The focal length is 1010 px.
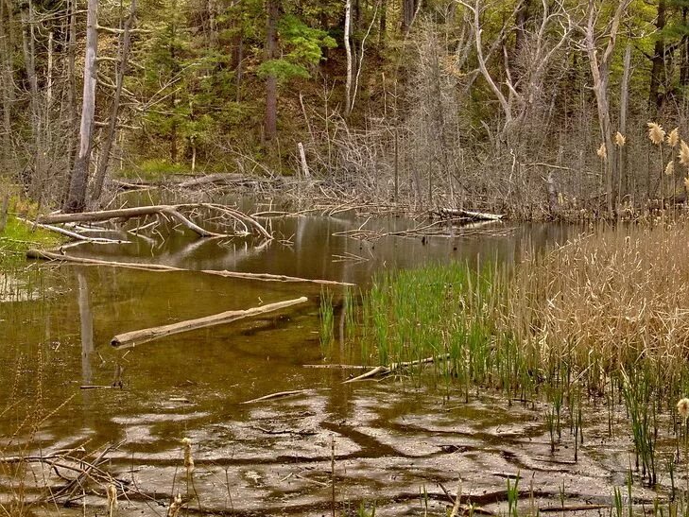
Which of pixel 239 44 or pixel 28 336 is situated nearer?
pixel 28 336

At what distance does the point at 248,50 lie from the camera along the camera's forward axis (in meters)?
38.1

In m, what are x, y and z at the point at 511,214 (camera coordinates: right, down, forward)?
(3.20, -0.85, 19.17)

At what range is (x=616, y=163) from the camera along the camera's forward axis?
21286 mm

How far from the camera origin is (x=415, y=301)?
8.48 m

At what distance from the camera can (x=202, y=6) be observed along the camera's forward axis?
37.1m

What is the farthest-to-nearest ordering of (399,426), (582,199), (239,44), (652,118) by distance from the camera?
(239,44) → (652,118) → (582,199) → (399,426)

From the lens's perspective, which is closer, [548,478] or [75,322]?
[548,478]

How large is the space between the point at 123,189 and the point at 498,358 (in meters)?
17.7

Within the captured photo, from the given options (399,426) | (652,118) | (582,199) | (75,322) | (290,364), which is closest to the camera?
(399,426)

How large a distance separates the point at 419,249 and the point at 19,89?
16.5 m

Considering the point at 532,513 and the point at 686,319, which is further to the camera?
the point at 686,319

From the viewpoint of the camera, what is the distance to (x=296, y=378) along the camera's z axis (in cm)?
680

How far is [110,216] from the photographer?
1482cm

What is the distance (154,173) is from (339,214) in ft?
31.5

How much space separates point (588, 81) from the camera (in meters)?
34.2

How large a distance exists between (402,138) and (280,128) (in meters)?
13.8

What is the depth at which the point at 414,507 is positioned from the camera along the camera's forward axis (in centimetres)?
423

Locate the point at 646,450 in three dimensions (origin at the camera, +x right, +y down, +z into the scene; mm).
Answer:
(1406, 893, 4620)

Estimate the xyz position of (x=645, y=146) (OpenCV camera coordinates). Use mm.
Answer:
(7213, -2693, 23824)

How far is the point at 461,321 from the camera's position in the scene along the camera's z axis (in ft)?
25.6

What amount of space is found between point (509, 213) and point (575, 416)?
13.7 m

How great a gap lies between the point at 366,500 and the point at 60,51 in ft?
96.5
